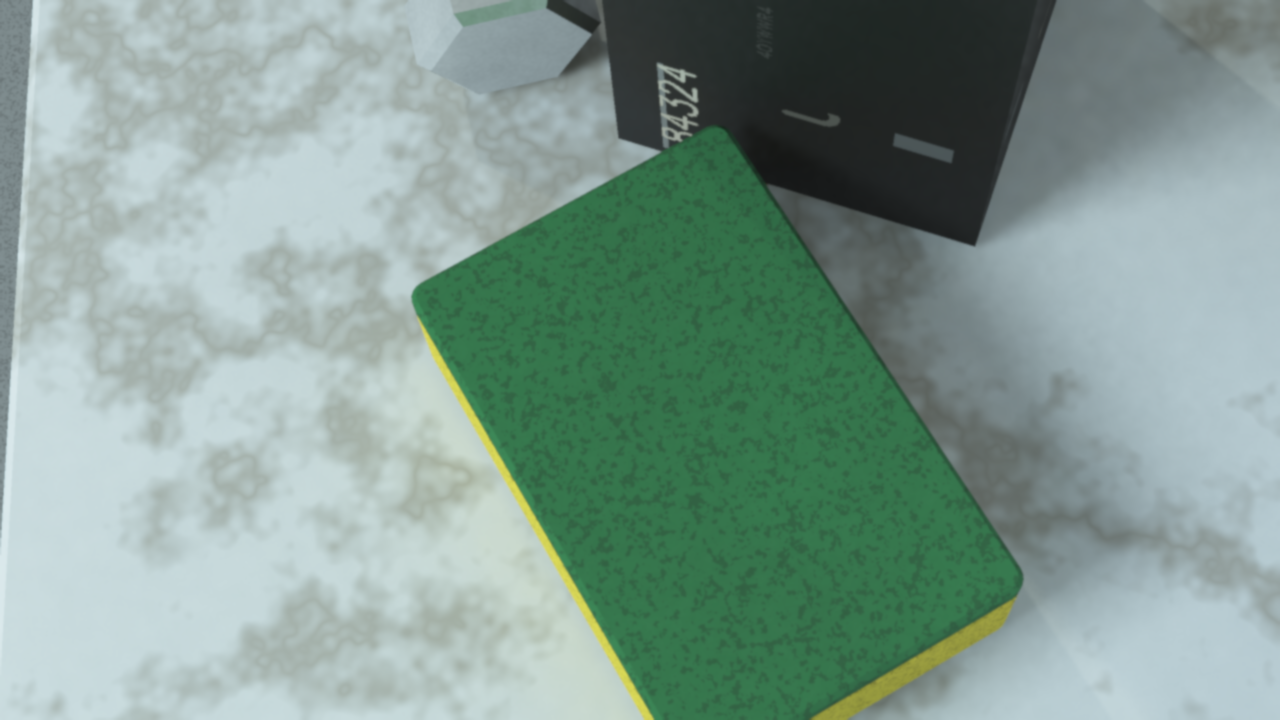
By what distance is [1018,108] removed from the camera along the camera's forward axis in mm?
411

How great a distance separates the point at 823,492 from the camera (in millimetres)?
374

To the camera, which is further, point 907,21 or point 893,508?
point 893,508

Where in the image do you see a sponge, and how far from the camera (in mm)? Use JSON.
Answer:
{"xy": [715, 448], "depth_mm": 377}

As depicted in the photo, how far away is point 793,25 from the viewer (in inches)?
14.32

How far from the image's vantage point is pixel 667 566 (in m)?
0.37

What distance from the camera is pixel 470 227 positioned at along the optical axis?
0.42 m

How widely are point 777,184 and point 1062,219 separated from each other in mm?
55

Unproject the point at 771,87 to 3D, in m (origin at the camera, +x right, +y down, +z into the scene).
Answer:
(0.023, -0.048, 0.387)

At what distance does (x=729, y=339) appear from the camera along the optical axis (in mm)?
384

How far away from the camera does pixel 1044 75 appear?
1.415ft

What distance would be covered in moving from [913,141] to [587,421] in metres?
0.07

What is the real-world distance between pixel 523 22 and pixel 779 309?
0.07 m

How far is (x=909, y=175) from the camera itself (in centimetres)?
40.0

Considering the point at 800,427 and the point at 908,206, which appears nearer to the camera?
the point at 800,427

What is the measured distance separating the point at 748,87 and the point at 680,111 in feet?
0.07

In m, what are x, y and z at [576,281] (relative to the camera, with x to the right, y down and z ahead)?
(-0.011, -0.014, 0.389)
